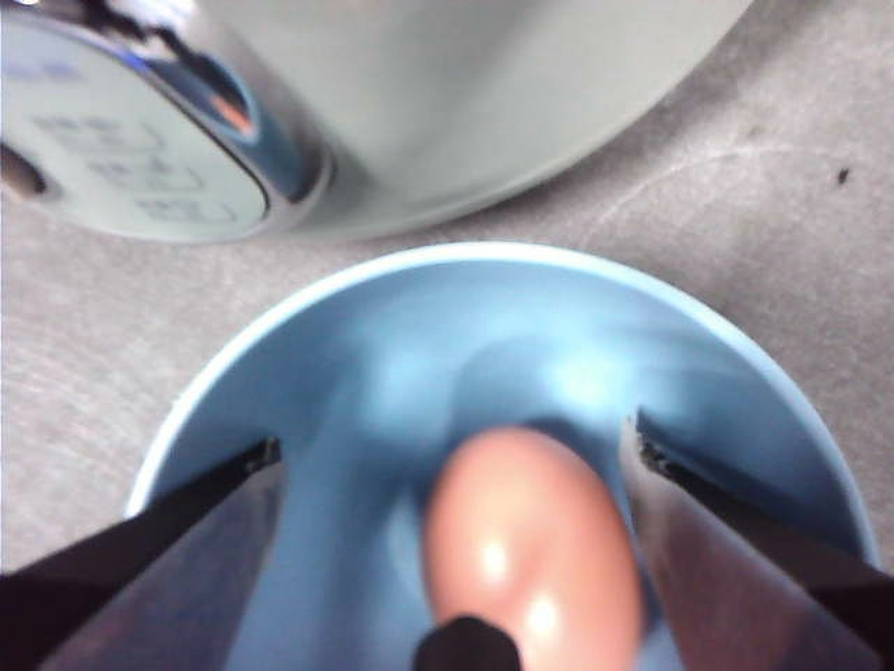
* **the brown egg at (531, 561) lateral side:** right
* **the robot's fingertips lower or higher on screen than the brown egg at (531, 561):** higher
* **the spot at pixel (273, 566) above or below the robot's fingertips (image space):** below
